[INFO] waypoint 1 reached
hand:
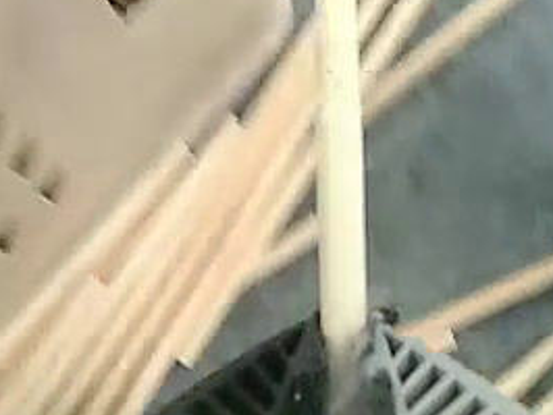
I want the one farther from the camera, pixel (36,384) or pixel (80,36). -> pixel (36,384)
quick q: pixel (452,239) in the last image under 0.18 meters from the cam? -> nope
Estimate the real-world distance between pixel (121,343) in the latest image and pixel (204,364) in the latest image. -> 0.021 meters
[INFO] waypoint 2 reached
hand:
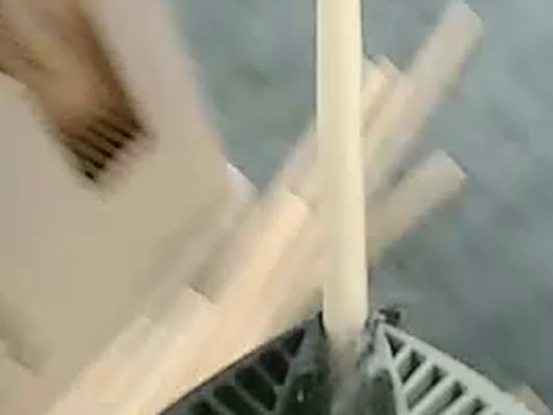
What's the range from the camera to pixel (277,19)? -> 0.345 meters
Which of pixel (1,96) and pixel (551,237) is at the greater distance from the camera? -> pixel (551,237)
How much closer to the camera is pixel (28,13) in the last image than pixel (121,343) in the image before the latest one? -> 0.047 meters
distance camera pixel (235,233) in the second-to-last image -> 0.237 meters
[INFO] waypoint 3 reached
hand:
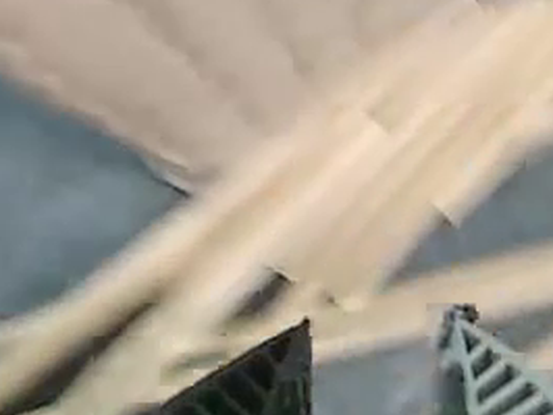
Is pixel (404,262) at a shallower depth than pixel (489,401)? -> nope
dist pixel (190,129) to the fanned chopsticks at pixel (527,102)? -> 0.086 meters
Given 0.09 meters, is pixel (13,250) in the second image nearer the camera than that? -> nope
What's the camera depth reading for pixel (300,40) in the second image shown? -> 0.337 meters
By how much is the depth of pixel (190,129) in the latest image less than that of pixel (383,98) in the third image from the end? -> 0.052 meters
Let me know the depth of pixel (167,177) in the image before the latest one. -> 0.242 meters
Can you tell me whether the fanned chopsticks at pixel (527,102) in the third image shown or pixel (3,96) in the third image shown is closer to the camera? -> the fanned chopsticks at pixel (527,102) in the third image shown
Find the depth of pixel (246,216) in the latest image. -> 0.236 meters
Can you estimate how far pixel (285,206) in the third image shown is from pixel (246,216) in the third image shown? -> 0.010 meters
